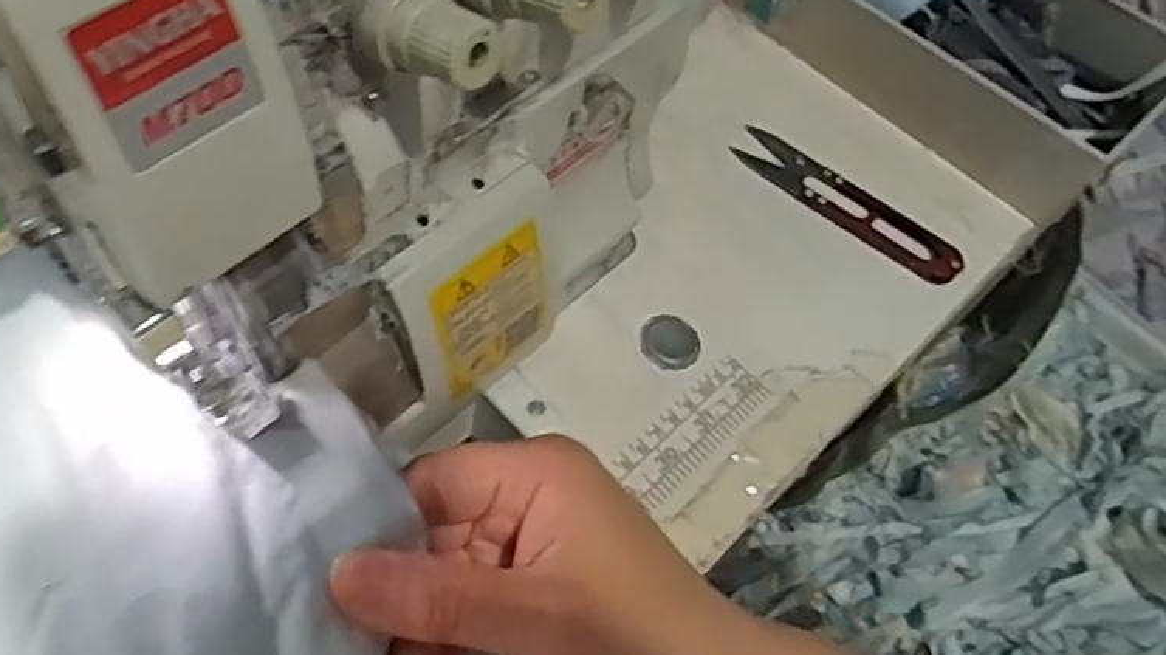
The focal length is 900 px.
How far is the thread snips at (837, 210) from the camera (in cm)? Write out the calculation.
Edges: (734, 144), (953, 280)
Real span ≈ 12.7 cm
Span in pixels = √((953 - 734)² + (280 - 144)²) = 258 px
Distance = focal length · real span / span in pixels = 900 · 12.7 / 258 = 44.3 cm
